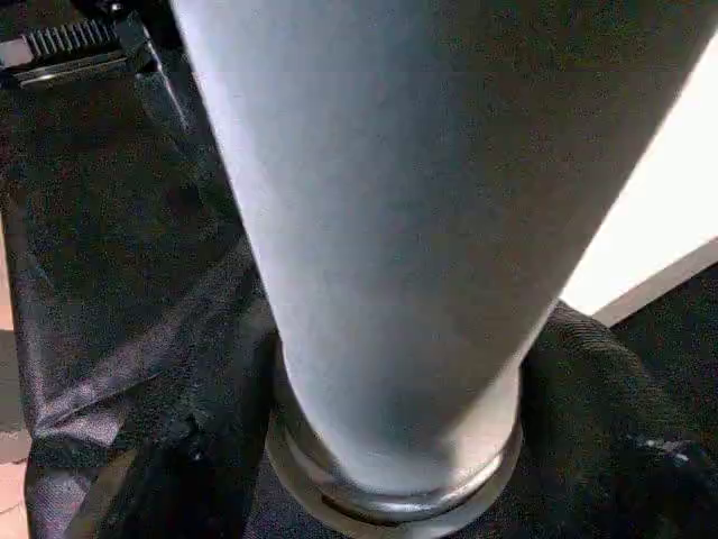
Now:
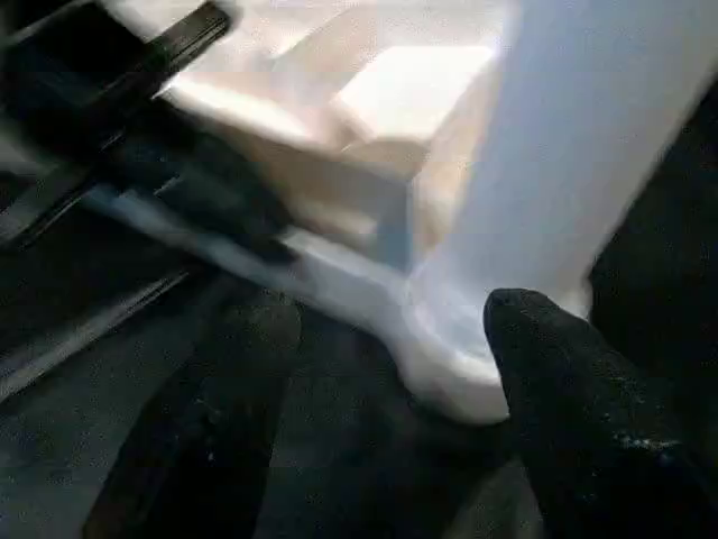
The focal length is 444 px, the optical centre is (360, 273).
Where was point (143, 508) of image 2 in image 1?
on the gripper
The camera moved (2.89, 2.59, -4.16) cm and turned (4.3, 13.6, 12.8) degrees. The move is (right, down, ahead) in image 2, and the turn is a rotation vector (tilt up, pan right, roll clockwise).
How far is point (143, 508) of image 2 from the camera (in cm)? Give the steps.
Same point in image 1: it moves with the camera, so can't triangulate
Estimated depth ≈ 5.8 cm
